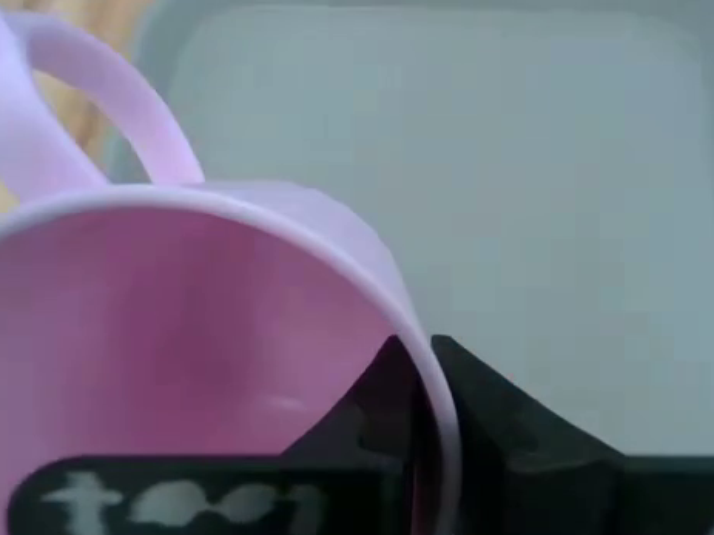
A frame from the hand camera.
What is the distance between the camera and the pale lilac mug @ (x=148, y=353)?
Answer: Maybe 0.135 metres.
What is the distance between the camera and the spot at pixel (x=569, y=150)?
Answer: Maybe 0.258 metres.
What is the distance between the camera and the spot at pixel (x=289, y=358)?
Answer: Maybe 0.151 metres.
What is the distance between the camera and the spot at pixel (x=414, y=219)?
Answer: Maybe 0.257 metres.
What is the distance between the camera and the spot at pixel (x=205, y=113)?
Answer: Maybe 0.291 metres.
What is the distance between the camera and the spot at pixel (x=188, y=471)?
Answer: Maybe 0.036 metres.
